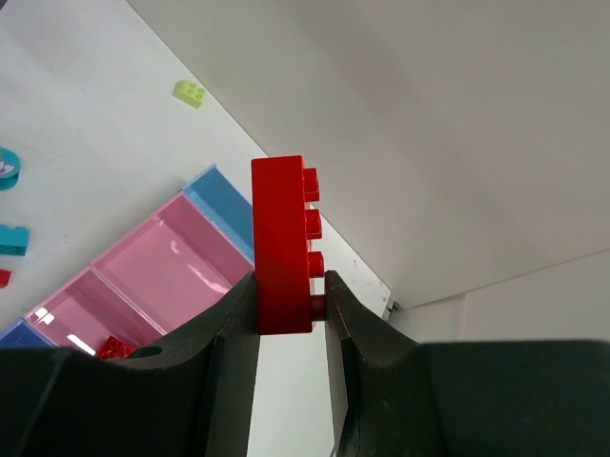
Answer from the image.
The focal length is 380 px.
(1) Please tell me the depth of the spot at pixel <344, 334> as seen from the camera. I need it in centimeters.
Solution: 8.5
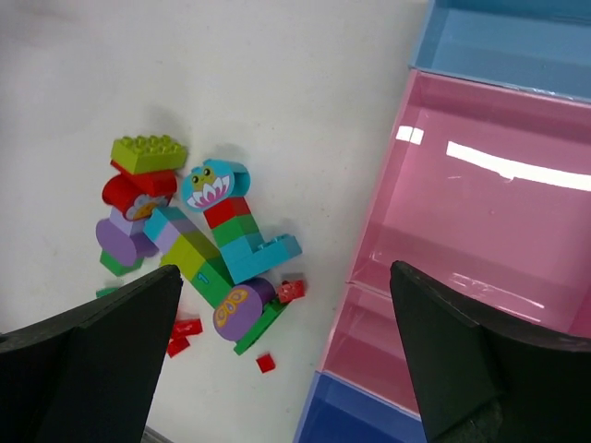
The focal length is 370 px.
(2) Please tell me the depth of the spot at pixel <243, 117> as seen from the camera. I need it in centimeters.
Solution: 35.9
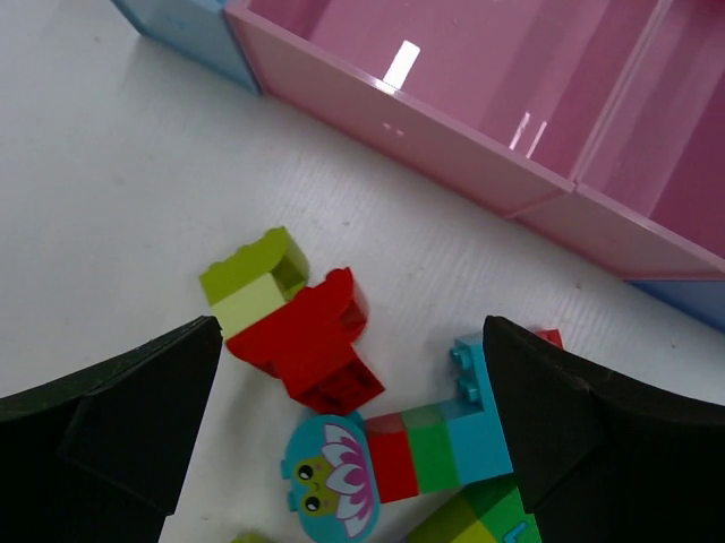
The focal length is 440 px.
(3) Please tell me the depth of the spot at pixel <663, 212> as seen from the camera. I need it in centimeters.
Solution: 24.4
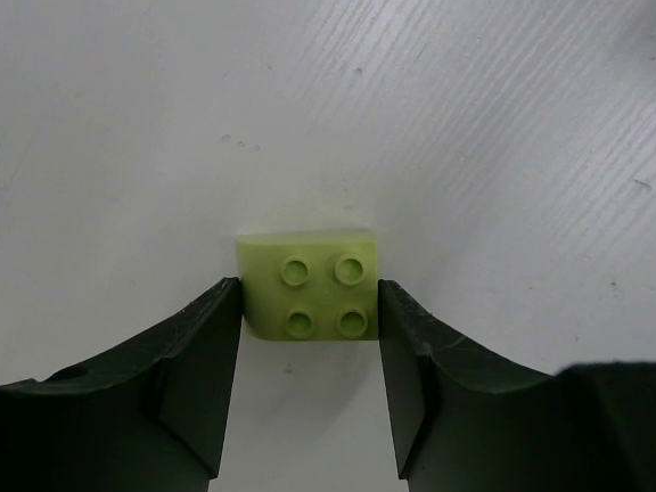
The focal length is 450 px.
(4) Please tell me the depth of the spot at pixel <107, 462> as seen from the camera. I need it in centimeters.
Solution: 6.0
